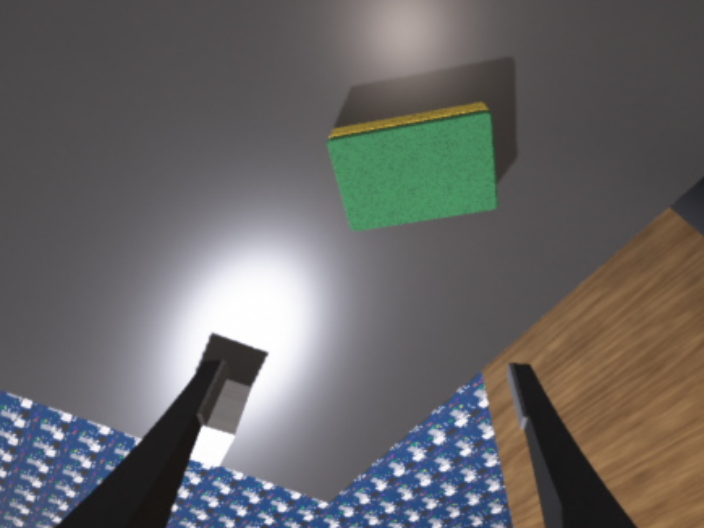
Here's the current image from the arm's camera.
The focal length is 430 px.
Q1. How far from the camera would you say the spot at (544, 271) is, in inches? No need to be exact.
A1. Close to 13 inches.

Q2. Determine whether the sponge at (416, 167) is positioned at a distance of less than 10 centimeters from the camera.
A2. no

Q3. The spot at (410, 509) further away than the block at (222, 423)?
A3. yes

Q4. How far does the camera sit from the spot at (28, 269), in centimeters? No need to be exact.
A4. 37 centimeters or so.

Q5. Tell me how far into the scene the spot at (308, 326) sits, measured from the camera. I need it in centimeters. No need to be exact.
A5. Roughly 38 centimeters.

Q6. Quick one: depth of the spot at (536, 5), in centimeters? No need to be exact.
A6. I'd say 23 centimeters.

